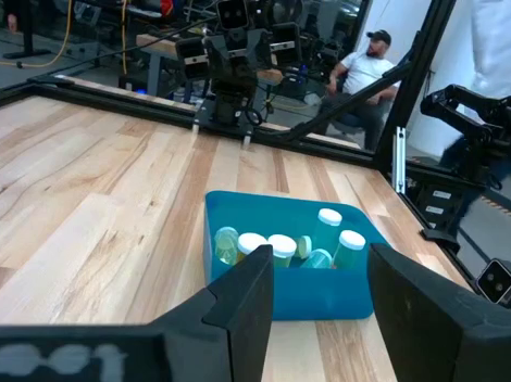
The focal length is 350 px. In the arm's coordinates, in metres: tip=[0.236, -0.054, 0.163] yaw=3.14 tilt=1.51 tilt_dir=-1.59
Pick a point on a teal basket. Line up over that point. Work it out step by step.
Teal basket: at (318, 294)
Spot straight below the gripper: below the picture
Offset right in the picture ≈ 0.053 m
Offset up in the picture ≈ 0.173 m
Picture right, in the arm's axes = (cos(yaw), sin(yaw)) = (cos(3.14), sin(3.14)) = (-1.000, 0.002)
Picture up, in the arm's axes = (-sin(yaw), cos(yaw)) = (-0.002, -1.000)
Move = offset right × picture right + offset up × picture up = 0.053 × (-1.000, 0.002) + 0.173 × (-0.002, -1.000) = (-0.053, -0.173) m
Goal = tip + move = (0.236, -0.054) + (-0.053, -0.173) = (0.183, -0.227) m
Length of the move = √((-0.053)² + (-0.173)²) = 0.181 m
Lined up before moving (within 0.02 m)? 0.181 ≥ 0.02, so no
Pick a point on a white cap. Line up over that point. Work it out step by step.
White cap: at (351, 240)
Spot straight below the gripper: below the picture
Offset right in the picture ≈ 0.085 m
Offset up in the picture ≈ 0.233 m
Picture right, in the arm's axes = (cos(yaw), sin(yaw)) = (cos(3.14), sin(3.14)) = (-1.000, 0.002)
Picture up, in the arm's axes = (-sin(yaw), cos(yaw)) = (-0.002, -1.000)
Move = offset right × picture right + offset up × picture up = 0.085 × (-1.000, 0.002) + 0.233 × (-0.002, -1.000) = (-0.085, -0.233) m
Goal = tip + move = (0.236, -0.054) + (-0.085, -0.233) = (0.151, -0.287) m
Length of the move = √((-0.085)² + (-0.233)²) = 0.248 m
Lined up before moving (within 0.02 m)? 0.248 ≥ 0.02, so no
